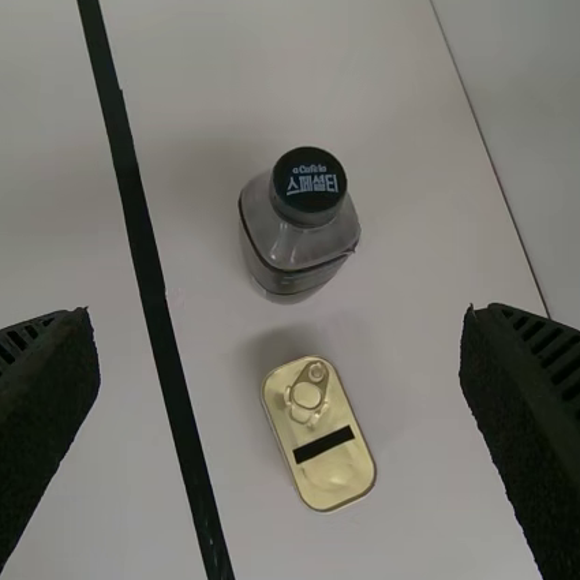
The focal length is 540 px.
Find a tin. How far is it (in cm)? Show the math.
Location: (320, 431)
Edge pixels: (290, 361), (346, 503)
Span in pixels = sqrt((346 - 290)**2 + (503 - 361)**2) = 153 px
Real span ~ 10.0 cm
Distance = focal length * real span / span in pixels = 540 * 10.0 / 153 = 35.3 cm
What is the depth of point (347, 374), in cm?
41.9
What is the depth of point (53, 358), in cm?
9.6
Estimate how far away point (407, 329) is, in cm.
43.5
